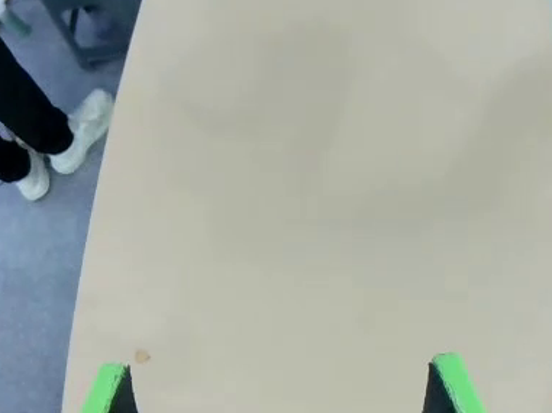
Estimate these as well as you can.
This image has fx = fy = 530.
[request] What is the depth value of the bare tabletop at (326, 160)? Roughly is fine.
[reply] 64 cm.
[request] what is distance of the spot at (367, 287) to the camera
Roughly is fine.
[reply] 59 cm.
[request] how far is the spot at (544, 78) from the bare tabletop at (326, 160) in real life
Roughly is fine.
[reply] 32 cm.
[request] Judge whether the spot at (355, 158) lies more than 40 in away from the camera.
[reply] No.
